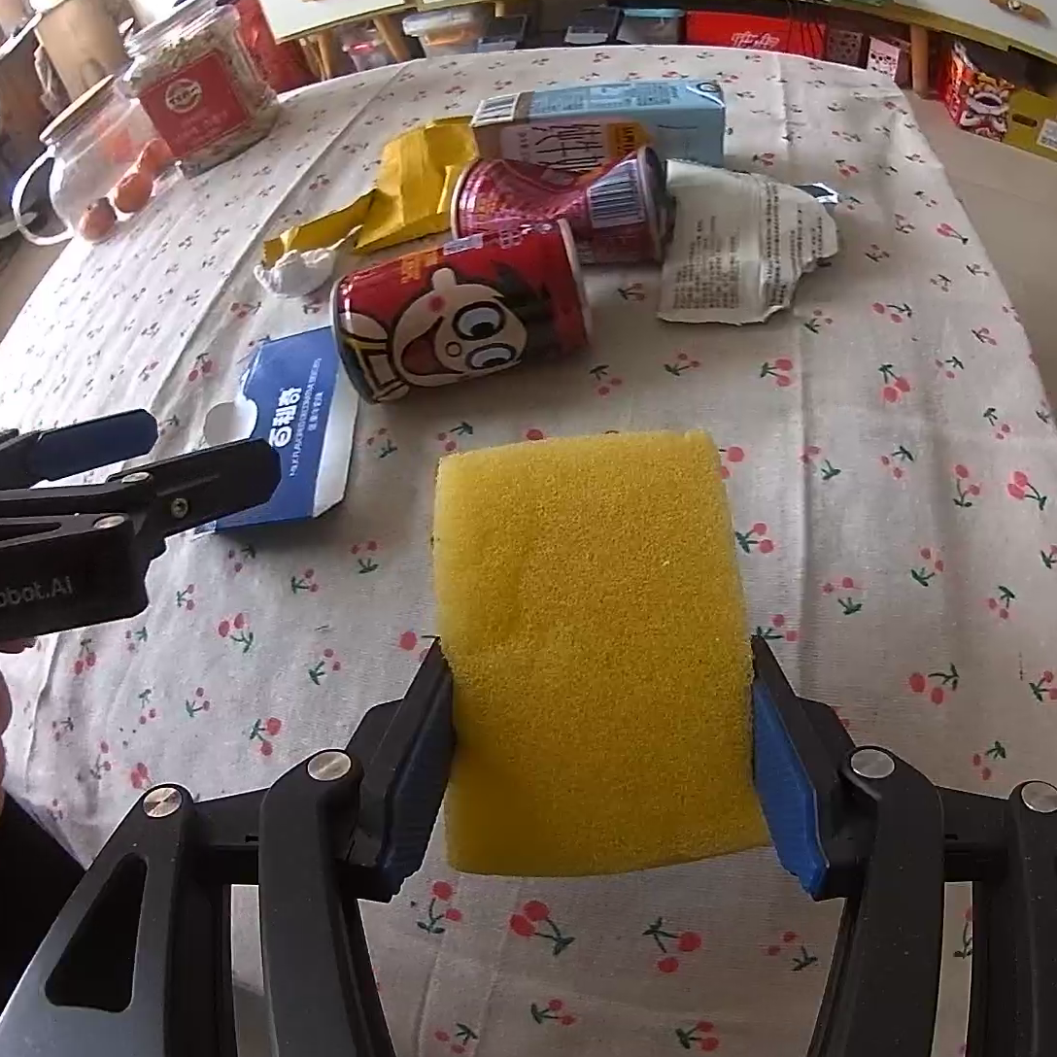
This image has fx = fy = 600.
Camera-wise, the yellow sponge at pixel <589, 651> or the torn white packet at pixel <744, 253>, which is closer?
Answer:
the yellow sponge
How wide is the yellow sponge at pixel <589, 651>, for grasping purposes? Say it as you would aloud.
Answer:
six centimetres
